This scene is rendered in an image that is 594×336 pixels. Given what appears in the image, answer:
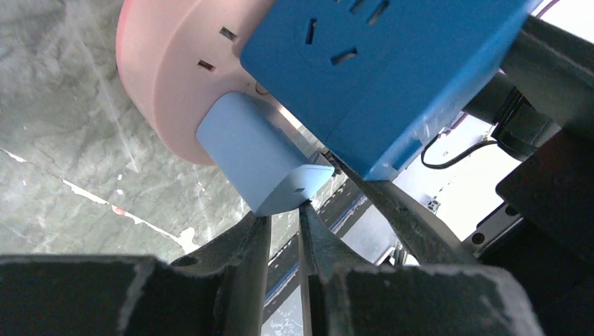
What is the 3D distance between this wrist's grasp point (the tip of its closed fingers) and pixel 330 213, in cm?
21.6

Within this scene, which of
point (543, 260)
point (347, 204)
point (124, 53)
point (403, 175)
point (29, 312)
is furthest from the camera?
point (403, 175)

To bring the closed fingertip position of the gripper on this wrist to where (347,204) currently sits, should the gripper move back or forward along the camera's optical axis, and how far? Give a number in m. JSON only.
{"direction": "forward", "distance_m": 0.226}

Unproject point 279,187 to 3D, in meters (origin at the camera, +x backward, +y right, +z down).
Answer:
(-0.105, -0.006, 0.006)

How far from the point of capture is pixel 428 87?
0.074 m

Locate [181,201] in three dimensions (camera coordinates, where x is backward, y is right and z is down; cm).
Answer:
(-18.4, -7.0, 1.9)

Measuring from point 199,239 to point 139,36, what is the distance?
15.4 cm

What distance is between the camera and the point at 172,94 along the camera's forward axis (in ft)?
0.332

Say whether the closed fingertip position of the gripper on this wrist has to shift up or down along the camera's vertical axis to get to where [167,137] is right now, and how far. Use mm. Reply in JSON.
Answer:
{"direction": "up", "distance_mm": 29}

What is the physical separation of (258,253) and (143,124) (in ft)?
0.277

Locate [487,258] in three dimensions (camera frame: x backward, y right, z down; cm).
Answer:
(-14.2, 9.0, 4.2)

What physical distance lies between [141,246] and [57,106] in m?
0.098

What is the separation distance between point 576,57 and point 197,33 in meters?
0.108

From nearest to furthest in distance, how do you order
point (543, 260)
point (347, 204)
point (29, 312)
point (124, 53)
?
point (29, 312) → point (124, 53) → point (543, 260) → point (347, 204)

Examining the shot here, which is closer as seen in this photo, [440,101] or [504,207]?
[440,101]

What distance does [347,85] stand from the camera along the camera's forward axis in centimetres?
8.3

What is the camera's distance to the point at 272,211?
4.60 inches

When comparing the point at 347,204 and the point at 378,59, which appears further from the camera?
the point at 347,204

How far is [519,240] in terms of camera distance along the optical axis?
0.451 ft

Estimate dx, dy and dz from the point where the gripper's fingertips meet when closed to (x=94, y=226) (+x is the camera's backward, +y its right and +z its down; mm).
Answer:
(-2, -96, 11)

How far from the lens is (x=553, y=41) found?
0.085 metres

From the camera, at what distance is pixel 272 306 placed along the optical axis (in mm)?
384

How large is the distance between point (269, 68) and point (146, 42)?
39 mm

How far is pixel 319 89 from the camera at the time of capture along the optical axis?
8.7 centimetres

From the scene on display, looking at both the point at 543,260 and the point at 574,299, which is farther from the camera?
the point at 543,260

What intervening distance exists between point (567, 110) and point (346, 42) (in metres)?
0.087

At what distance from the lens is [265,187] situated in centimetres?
10.4
